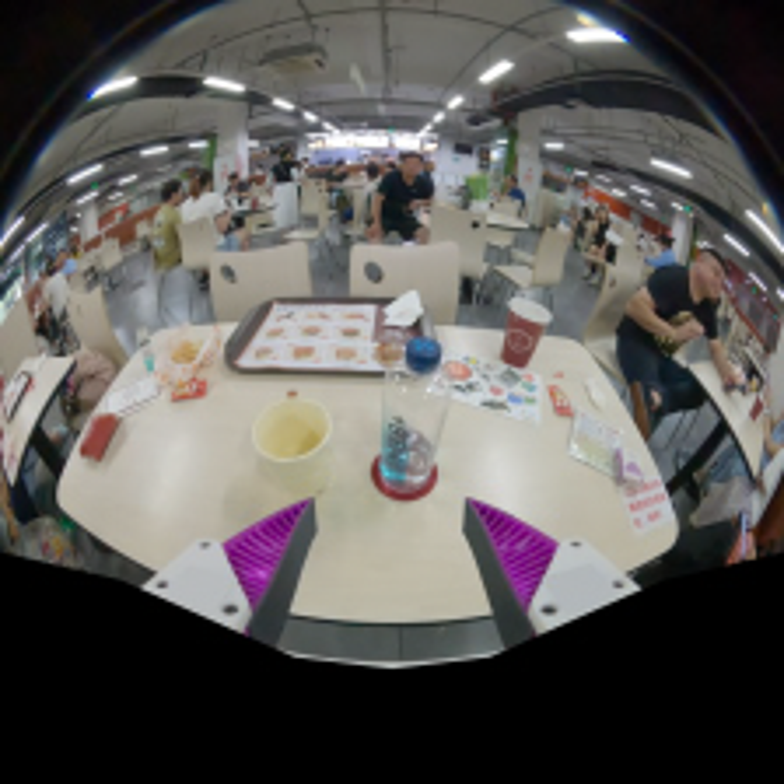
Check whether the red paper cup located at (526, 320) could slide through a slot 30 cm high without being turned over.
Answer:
yes
